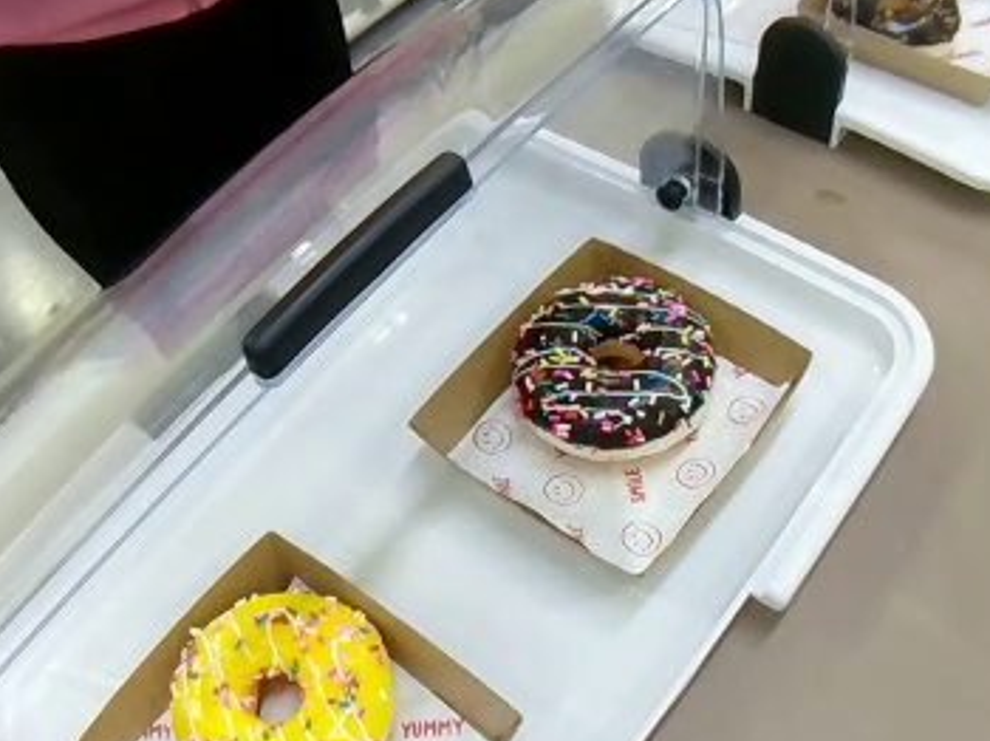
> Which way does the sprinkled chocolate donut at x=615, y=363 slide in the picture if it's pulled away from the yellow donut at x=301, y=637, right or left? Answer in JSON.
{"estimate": "right"}
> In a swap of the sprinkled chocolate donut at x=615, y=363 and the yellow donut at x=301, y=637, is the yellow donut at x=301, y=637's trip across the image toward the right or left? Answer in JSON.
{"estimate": "right"}
